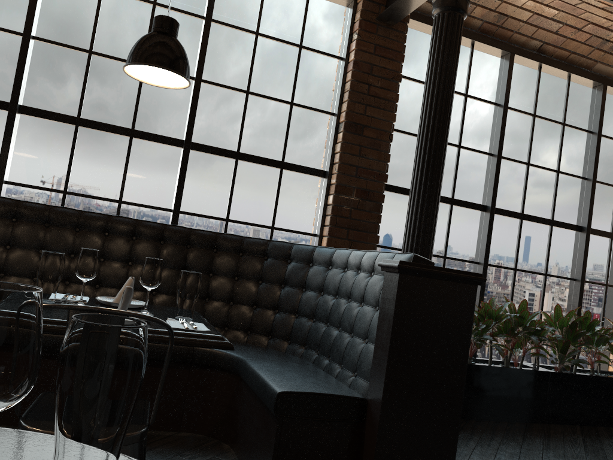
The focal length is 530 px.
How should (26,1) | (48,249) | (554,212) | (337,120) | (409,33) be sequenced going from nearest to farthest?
1. (48,249)
2. (26,1)
3. (337,120)
4. (409,33)
5. (554,212)

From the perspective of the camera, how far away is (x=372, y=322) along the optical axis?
268 cm

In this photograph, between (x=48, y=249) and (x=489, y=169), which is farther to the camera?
(x=489, y=169)

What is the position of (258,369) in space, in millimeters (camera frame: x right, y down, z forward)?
(-246, 714, 2711)

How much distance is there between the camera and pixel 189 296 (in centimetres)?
231

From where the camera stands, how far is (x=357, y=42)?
452 cm

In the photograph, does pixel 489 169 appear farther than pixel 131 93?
Yes

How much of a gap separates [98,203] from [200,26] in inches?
64.4

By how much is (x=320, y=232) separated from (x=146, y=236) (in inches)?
60.1

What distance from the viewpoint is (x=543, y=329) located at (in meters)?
4.66

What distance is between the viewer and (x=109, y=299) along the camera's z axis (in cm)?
255

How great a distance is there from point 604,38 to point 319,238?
3.45 m

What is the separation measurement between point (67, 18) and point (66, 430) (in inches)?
160

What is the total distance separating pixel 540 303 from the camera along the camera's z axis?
213 inches

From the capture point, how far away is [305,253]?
11.7 ft

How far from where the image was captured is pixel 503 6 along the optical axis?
4836mm

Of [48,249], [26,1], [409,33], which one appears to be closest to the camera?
[48,249]

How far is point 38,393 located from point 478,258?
392 centimetres

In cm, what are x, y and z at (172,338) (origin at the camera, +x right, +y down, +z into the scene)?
(-44, 35, 173)

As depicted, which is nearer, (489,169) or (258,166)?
(258,166)

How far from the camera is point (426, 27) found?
497 cm

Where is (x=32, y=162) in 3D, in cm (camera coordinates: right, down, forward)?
(-199, -49, 386)

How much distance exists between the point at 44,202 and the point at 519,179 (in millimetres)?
4314
